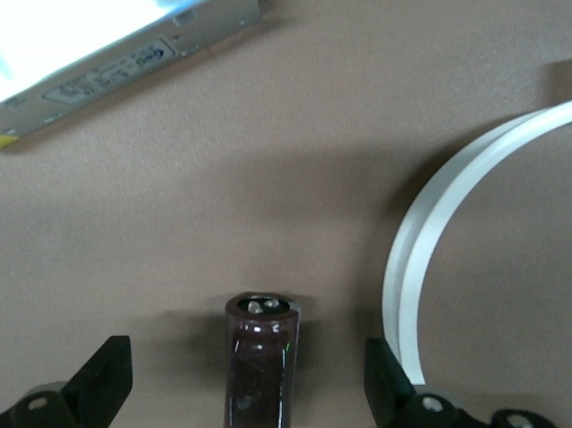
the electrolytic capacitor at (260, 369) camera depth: 15 centimetres
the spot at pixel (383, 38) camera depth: 16 centimetres
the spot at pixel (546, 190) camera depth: 17 centimetres
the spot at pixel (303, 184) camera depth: 17 centimetres
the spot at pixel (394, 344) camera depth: 16 centimetres
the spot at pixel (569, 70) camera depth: 16 centimetres
